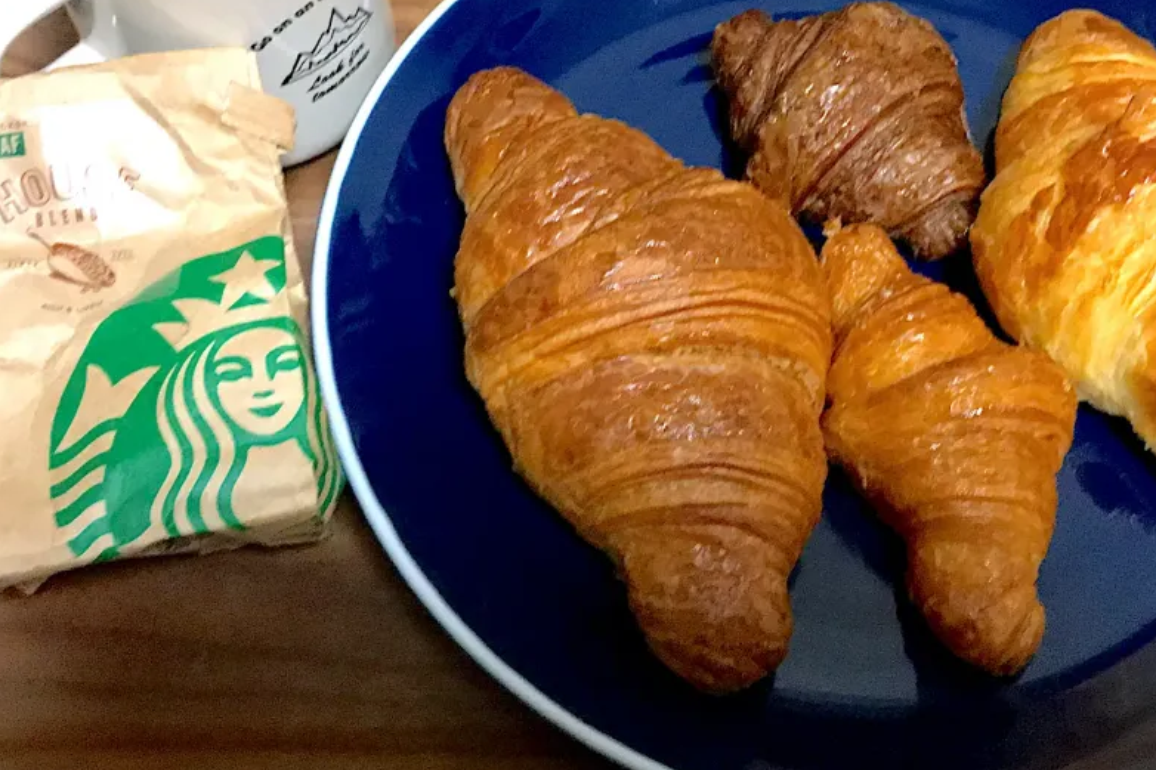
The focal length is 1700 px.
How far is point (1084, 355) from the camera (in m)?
0.400
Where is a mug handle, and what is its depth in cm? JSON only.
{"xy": [11, 14], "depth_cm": 37.2}
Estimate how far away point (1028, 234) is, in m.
0.409
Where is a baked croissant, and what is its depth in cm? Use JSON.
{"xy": [645, 365], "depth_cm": 37.8}
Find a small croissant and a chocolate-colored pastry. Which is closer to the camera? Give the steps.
Small croissant: pixel (946, 445), depth ~ 38.6 cm
Chocolate-colored pastry: pixel (855, 120), depth ~ 42.8 cm
Comparison: 38.6 < 42.8
Closer to the camera: small croissant
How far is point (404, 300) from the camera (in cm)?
41.3
